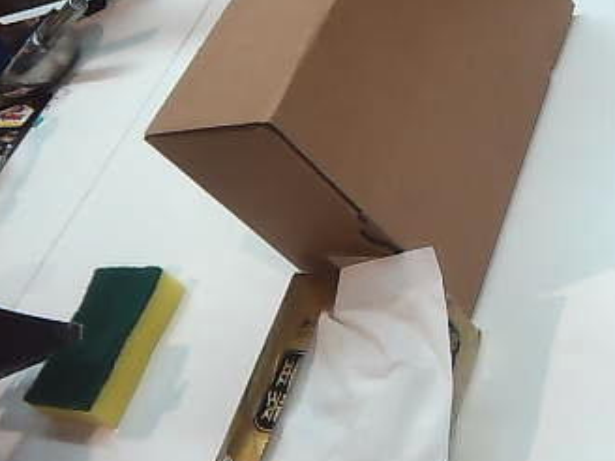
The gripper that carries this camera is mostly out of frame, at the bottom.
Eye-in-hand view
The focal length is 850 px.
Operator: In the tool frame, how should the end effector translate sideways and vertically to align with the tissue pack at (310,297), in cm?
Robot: 5.1 cm to the left / 22.6 cm down
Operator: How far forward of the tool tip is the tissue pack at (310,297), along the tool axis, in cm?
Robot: 26.9 cm
